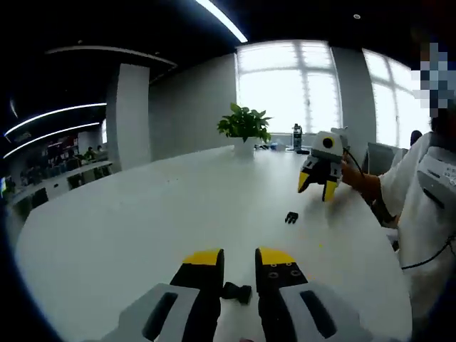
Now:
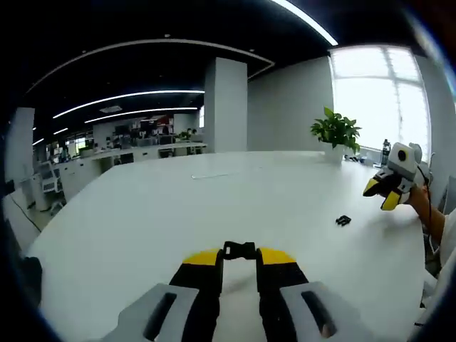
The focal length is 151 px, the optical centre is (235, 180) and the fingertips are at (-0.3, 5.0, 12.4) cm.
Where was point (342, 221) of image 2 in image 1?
[291, 219]
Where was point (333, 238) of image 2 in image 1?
[293, 238]
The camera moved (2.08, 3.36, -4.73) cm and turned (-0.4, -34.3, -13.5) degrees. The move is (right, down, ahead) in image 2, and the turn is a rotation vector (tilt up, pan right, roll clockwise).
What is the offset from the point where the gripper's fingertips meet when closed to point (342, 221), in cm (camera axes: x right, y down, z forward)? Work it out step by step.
Same point in image 1: (291, 219)
Lens distortion: too large to triangulate
Depth by eye: about 21.3 cm
Right of the camera: about 19.1 cm
Down from the camera: about 7.5 cm
Offset = (right, down, depth) - fingertips = (19.1, 7.5, 21.3) - (-0.3, 5.0, 12.4) = (19.4, 2.5, 8.9) cm
Is that point where the fingertips would close? no
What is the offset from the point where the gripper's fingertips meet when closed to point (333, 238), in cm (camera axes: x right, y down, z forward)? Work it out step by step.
Same point in image 1: (293, 238)
Lens distortion: too large to triangulate
Depth by eye: about 17.9 cm
Right of the camera: about 14.7 cm
Down from the camera: about 8.7 cm
Offset = (right, down, depth) - fingertips = (14.7, 8.7, 17.9) - (-0.3, 5.0, 12.4) = (15.0, 3.7, 5.5) cm
Is that point where the fingertips would close? no
